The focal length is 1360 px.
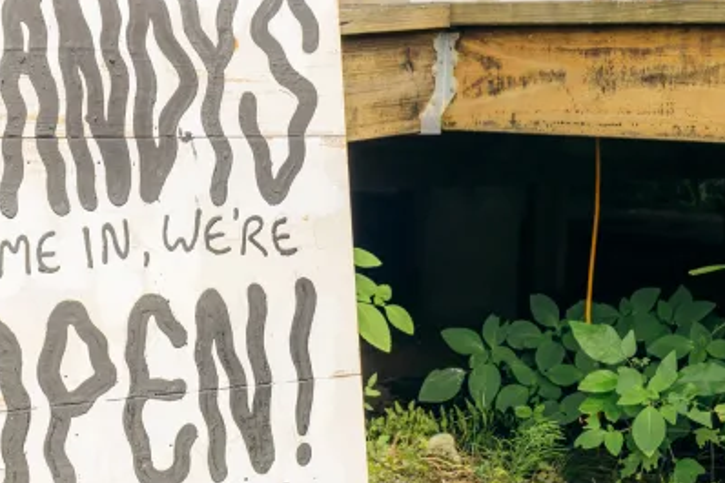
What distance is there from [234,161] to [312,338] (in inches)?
14.5

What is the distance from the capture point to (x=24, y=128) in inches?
89.9

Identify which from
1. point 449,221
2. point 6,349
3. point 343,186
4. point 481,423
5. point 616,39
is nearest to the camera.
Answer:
point 6,349

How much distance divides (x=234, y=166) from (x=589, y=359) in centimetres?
152

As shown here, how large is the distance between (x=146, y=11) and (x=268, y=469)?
0.86 meters

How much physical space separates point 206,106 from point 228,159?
105 mm

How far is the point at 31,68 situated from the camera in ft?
7.52

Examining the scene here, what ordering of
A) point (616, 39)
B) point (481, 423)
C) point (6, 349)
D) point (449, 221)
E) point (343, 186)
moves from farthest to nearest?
point (449, 221) → point (481, 423) → point (616, 39) → point (343, 186) → point (6, 349)

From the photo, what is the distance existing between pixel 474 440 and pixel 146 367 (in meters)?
1.59

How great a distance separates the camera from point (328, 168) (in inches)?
104

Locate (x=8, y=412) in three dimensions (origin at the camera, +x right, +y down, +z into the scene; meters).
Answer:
(-0.58, 0.28, 2.22)

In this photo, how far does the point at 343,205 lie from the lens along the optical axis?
2649mm

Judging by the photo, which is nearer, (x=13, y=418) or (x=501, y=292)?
(x=13, y=418)

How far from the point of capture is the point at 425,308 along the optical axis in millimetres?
5289

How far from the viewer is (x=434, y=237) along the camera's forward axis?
5244 millimetres

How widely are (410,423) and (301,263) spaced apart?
140 centimetres

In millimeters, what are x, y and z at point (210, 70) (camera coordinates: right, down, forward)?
(-280, -315, 2498)

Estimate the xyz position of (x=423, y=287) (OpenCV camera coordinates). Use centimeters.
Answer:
(23, 18, 528)

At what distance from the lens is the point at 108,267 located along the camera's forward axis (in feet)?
7.73

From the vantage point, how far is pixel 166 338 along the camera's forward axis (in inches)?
94.9

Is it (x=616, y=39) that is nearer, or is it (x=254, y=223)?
(x=254, y=223)

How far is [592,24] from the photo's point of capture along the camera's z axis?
3322 millimetres
